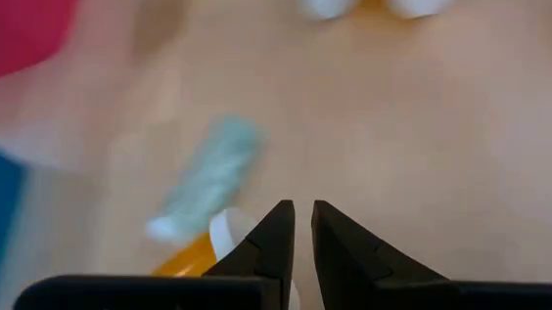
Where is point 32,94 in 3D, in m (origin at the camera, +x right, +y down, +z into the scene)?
(-0.194, -0.048, 0.250)

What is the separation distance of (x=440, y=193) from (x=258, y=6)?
160 mm

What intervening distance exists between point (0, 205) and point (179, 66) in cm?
13.8

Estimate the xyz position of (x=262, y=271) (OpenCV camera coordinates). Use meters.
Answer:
(-0.003, 0.022, 0.060)

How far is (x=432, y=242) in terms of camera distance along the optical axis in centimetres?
12.0

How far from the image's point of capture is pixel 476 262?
11.2 cm

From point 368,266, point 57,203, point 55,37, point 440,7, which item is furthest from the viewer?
point 55,37

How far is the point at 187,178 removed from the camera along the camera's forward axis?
0.168m

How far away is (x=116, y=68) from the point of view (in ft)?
0.753

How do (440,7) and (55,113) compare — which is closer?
(440,7)

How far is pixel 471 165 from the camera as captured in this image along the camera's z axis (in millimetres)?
127

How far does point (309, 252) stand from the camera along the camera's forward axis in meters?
0.132

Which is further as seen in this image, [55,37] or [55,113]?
[55,37]

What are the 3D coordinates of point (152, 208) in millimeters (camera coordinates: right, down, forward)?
(-66, 29, 167)

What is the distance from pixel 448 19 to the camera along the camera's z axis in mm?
160

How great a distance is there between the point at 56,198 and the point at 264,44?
16.0cm

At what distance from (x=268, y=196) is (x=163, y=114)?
0.297ft

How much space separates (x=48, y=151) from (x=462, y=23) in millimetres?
262

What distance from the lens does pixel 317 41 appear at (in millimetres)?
181

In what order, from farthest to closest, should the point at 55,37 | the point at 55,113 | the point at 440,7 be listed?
1. the point at 55,37
2. the point at 55,113
3. the point at 440,7

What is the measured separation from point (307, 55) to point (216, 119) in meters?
0.063

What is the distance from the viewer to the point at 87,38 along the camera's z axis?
260 millimetres

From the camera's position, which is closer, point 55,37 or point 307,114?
point 307,114
